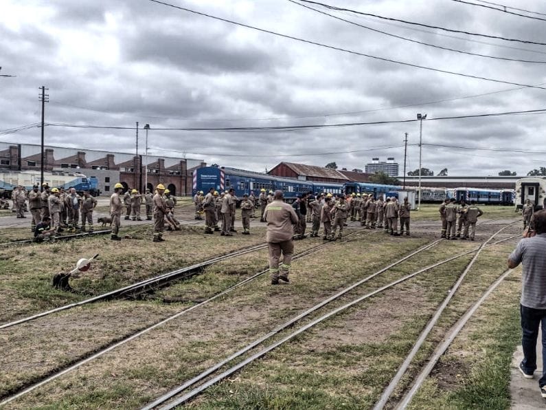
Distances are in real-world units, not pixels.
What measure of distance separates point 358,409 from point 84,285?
23.8ft

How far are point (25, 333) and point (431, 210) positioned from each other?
44.1 m

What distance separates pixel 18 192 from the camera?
29.2 m

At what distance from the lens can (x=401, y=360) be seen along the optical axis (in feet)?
18.0

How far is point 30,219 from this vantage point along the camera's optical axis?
27.4 m

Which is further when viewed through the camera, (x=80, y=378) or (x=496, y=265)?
(x=496, y=265)

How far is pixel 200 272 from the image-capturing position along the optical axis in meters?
11.6

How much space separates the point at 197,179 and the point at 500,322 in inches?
1369

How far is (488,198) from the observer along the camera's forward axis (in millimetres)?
67615

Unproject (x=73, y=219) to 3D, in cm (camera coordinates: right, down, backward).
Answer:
(-871, 62, -2162)

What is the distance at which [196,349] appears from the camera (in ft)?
19.5

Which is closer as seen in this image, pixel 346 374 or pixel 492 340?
pixel 346 374

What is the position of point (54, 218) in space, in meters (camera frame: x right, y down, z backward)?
(-7.69, 0.47, -17.46)

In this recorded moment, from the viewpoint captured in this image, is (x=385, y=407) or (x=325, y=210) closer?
(x=385, y=407)

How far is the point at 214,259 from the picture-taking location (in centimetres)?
1305

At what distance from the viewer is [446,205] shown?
19907mm

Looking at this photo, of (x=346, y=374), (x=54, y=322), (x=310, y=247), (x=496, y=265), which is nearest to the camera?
(x=346, y=374)

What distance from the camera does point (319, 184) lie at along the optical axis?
51.0 m

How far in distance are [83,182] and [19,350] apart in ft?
196

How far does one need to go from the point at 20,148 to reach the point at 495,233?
217 feet

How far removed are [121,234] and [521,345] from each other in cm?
1552

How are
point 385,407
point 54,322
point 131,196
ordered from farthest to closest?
1. point 131,196
2. point 54,322
3. point 385,407

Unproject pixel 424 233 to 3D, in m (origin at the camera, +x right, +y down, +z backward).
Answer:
(7.39, 1.39, -22.84)
